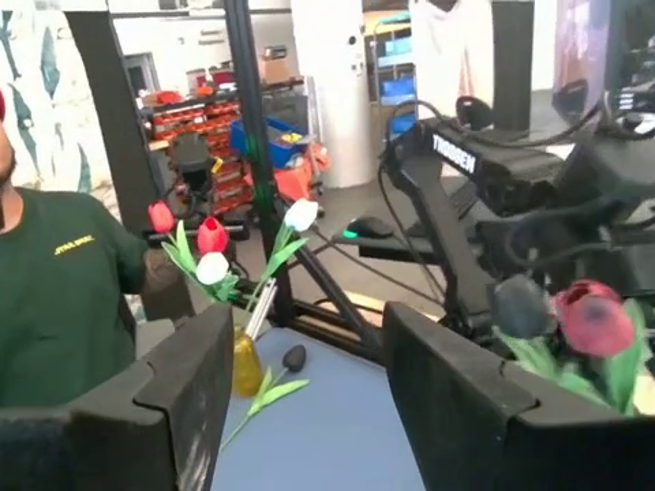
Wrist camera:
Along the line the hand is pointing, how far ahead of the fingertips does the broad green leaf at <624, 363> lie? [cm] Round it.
17
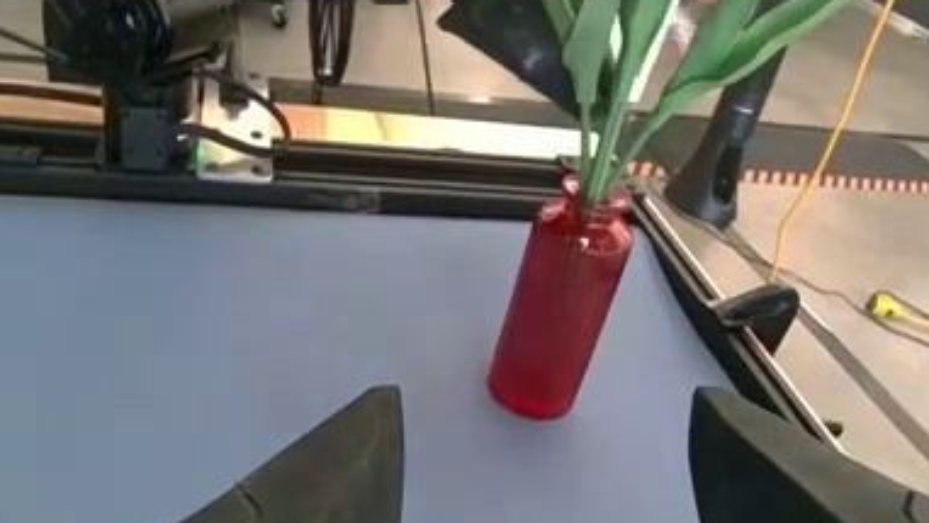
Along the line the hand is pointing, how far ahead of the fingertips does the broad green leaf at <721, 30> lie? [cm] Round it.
24
